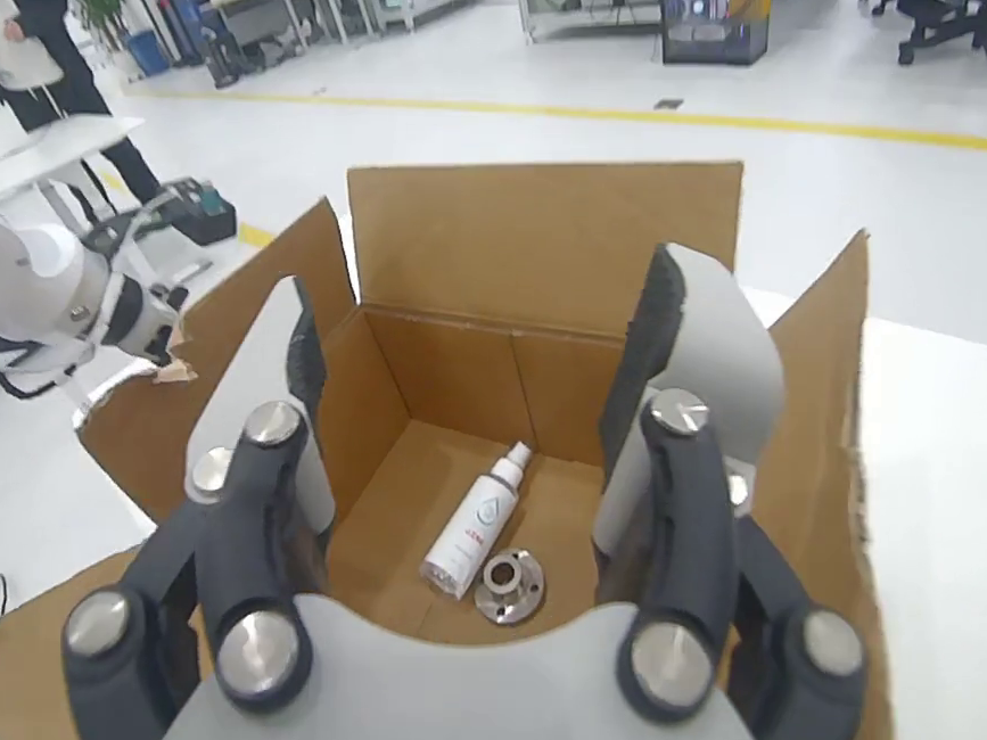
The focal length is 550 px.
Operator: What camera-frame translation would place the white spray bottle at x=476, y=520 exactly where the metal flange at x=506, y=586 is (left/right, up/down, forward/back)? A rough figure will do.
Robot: right by 22 millimeters, down by 38 millimeters, back by 29 millimeters
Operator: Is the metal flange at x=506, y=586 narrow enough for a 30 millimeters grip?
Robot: nope
